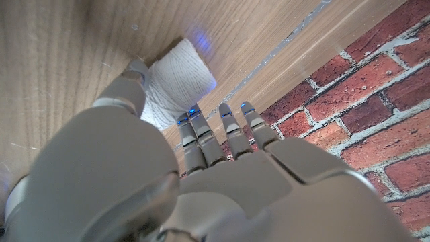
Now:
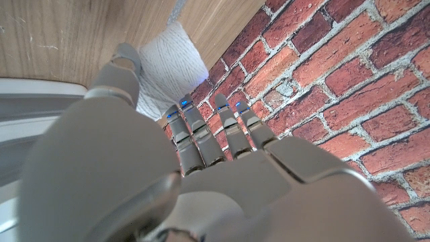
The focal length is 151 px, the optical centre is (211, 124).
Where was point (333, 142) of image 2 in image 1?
out of view
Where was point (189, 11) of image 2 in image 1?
[241, 94]
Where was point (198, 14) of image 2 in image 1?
[248, 94]
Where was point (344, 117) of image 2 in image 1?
[413, 219]
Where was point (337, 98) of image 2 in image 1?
[402, 193]
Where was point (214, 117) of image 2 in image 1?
hidden
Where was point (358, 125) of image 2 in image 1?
out of view
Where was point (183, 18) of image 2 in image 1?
[234, 99]
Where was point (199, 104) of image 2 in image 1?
hidden
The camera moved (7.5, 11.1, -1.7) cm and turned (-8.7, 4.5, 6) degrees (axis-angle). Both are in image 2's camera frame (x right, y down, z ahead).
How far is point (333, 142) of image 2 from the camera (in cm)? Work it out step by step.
In image 1: out of view, so can't triangulate
Depth ≈ 43.2 cm
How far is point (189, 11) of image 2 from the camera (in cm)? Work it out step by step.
In image 1: (241, 94)
Lens distortion: small, but non-square pixels can throw off triangulation
Depth ≈ 31.9 cm
